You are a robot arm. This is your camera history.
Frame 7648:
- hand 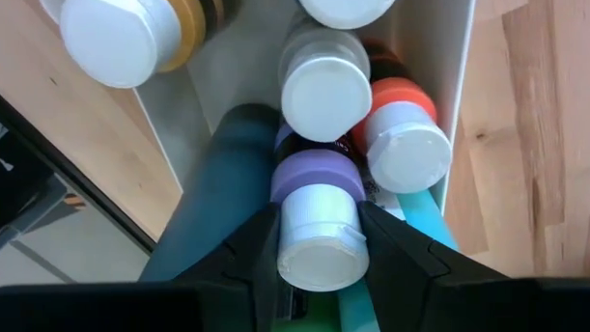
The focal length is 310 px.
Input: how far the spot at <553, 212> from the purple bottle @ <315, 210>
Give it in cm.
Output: 25.0 cm
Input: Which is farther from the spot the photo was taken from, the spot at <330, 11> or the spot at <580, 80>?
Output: the spot at <580, 80>
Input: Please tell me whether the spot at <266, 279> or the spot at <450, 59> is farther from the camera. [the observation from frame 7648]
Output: the spot at <450, 59>
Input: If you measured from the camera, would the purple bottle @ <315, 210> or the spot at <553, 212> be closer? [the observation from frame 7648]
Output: the purple bottle @ <315, 210>
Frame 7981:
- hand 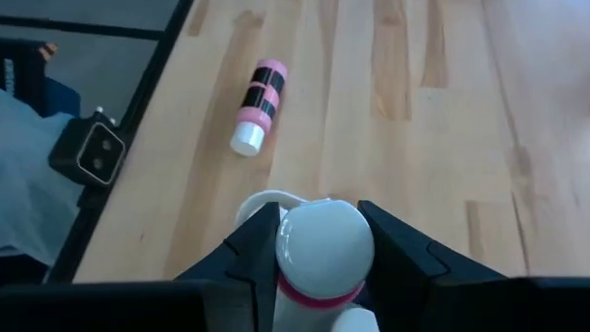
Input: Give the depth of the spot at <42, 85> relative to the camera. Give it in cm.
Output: 68.3 cm
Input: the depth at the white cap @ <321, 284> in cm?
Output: 8.1 cm
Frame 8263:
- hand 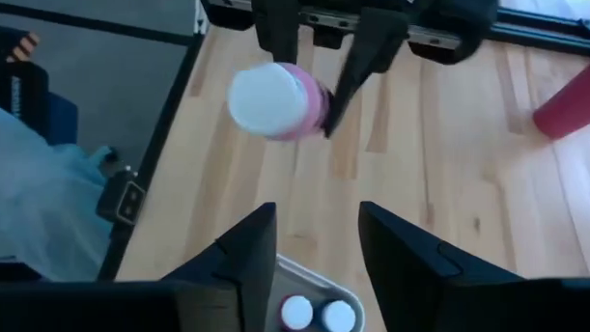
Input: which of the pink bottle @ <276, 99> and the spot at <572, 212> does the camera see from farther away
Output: the spot at <572, 212>
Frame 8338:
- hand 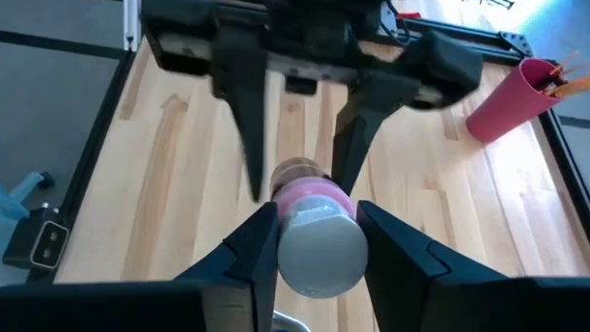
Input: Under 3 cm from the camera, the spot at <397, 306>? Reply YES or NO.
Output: NO
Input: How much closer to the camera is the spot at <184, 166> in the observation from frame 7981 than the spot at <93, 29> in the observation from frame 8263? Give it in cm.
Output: 130.5 cm
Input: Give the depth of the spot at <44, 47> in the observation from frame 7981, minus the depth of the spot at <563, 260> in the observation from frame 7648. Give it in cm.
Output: 126.6 cm
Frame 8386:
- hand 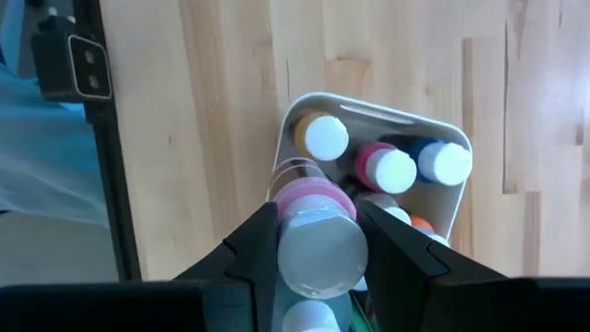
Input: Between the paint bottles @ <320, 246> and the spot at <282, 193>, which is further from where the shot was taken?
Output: the spot at <282, 193>
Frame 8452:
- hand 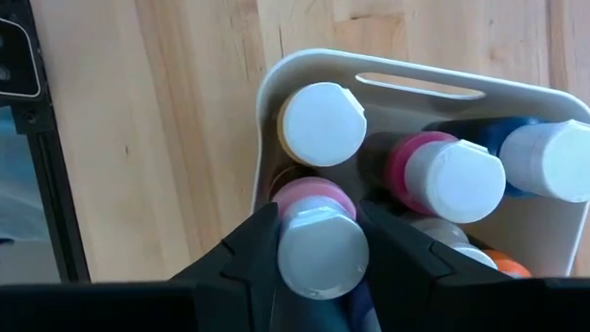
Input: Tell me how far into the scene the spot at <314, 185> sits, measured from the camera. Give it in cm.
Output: 11.1 cm
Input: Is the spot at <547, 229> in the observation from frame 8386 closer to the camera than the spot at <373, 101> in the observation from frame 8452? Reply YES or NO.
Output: NO
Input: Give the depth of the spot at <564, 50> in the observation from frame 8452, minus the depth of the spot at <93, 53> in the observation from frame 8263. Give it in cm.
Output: -134.2 cm
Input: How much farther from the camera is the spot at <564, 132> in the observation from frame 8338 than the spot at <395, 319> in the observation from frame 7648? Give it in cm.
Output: 48.6 cm
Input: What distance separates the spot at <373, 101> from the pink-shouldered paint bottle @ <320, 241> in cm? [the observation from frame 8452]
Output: 11.9 cm
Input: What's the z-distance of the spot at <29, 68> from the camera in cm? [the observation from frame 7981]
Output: 65.8 cm
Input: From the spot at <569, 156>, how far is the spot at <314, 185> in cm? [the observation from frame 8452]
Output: 8.3 cm
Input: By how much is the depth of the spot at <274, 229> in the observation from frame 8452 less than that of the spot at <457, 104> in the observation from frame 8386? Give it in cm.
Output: 21.4 cm
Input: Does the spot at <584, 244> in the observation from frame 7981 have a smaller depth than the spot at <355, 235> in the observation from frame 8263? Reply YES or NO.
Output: YES
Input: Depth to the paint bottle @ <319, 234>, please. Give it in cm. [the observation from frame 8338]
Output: 8.9 cm
